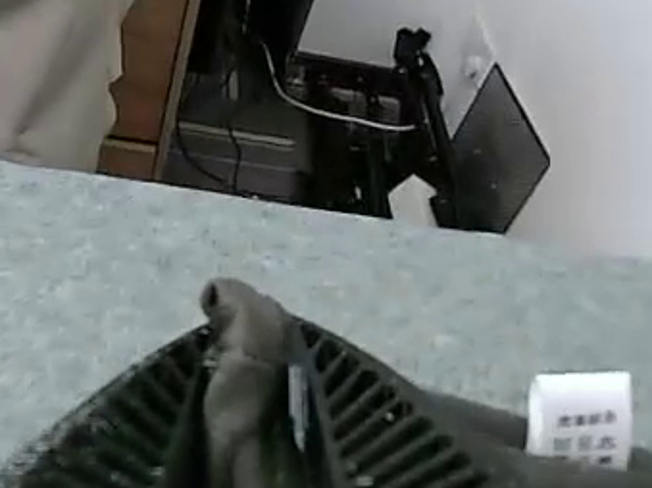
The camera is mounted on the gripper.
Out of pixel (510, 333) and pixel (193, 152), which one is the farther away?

Pixel (193, 152).

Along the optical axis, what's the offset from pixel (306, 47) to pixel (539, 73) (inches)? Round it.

-12 inches.

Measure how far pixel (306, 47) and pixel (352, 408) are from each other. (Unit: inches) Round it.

56 inches.

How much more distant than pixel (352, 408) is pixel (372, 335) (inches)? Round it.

19 inches.

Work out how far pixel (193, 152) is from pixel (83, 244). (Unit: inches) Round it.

38 inches.

